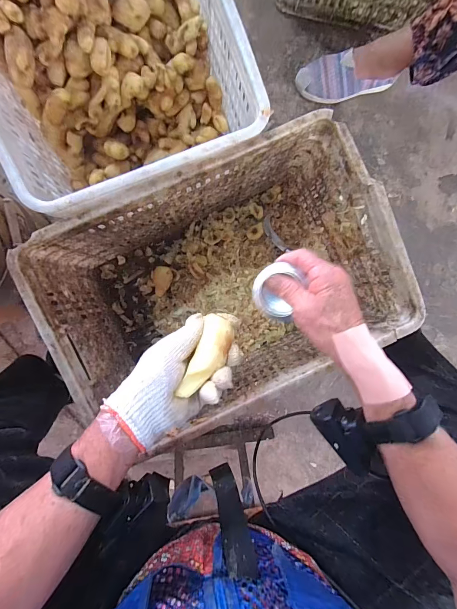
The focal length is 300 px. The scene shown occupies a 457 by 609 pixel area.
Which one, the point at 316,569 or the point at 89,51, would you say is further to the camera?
the point at 89,51

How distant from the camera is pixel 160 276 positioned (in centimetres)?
66.2

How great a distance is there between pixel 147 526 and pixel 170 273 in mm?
450

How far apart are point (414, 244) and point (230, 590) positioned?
0.759 metres

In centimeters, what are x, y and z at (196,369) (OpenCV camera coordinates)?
(-3.4, 6.9, 32.5)

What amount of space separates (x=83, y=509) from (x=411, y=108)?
3.161ft

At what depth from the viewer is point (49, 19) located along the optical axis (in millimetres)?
430

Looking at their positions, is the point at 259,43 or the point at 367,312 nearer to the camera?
the point at 367,312

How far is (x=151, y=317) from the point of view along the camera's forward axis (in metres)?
0.685

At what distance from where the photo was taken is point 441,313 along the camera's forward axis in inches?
29.34

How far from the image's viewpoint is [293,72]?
0.698 m

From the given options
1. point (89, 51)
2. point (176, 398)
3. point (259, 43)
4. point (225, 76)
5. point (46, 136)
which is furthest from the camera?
point (259, 43)

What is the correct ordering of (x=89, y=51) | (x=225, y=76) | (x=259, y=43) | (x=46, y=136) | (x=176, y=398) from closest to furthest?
(x=176, y=398) → (x=89, y=51) → (x=225, y=76) → (x=46, y=136) → (x=259, y=43)

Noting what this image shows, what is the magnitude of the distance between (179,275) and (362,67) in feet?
1.933

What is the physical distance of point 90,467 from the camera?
0.277 metres

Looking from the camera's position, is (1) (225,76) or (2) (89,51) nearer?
(2) (89,51)

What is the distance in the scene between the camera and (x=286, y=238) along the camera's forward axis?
0.671 meters

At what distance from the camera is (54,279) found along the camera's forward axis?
19.62 inches

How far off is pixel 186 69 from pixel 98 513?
642mm

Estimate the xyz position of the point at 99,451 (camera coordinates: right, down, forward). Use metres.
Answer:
(-0.119, 0.135, 0.286)

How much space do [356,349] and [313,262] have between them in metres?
0.093

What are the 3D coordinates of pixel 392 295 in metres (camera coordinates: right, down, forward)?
(0.270, -0.016, 0.497)

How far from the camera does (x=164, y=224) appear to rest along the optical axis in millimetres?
585
